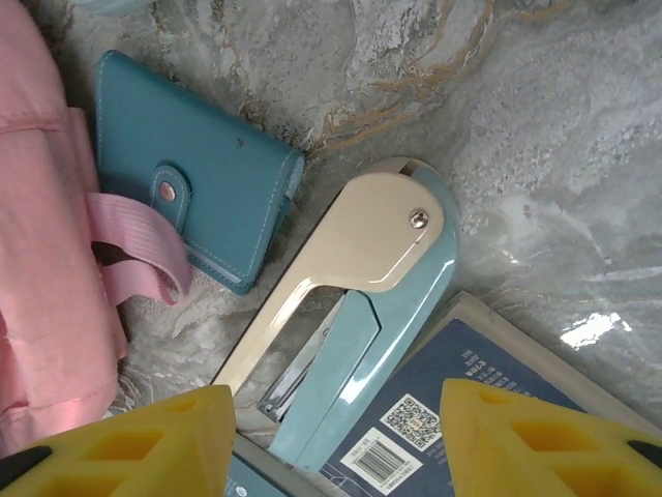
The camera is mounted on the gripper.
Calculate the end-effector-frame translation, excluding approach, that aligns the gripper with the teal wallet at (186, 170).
Aiming the tool tip at the teal wallet at (186, 170) without moving forward requires 6.6 centimetres to the left and 2.7 centimetres up.
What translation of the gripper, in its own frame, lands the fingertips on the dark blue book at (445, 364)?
The fingertips will meet the dark blue book at (445, 364) after a gripper-frame move of 4.6 centimetres to the right, 4.4 centimetres down and 6.2 centimetres forward.
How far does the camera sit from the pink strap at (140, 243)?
Looking through the camera, the pink strap at (140, 243) is about 18.5 centimetres away.
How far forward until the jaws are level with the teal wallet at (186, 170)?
Counting only the direction the gripper points, the teal wallet at (186, 170) is ahead of the jaw tips by 11.0 centimetres.
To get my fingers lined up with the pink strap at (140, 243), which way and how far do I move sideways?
The lateral move that lines the hand up with the pink strap at (140, 243) is 8.9 centimetres to the left.
